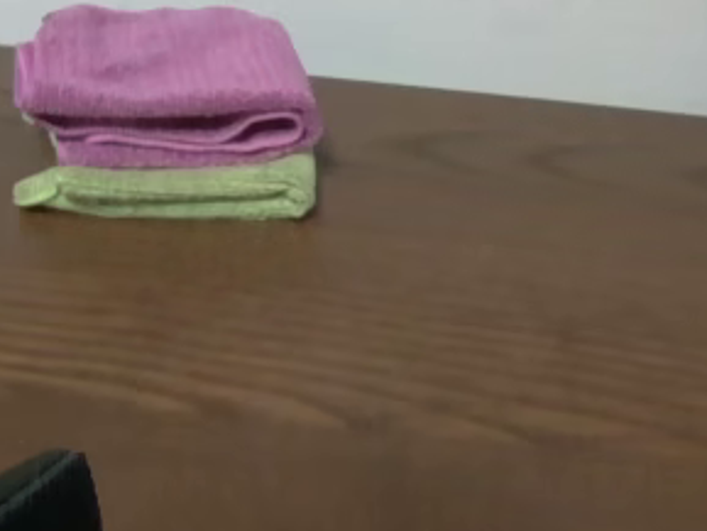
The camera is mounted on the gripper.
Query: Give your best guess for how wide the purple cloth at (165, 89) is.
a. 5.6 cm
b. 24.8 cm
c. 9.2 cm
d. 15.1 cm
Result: d. 15.1 cm
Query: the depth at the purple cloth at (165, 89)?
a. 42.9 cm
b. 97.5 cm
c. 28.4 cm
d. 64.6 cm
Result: a. 42.9 cm
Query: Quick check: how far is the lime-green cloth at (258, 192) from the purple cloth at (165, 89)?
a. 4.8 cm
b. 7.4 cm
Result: b. 7.4 cm
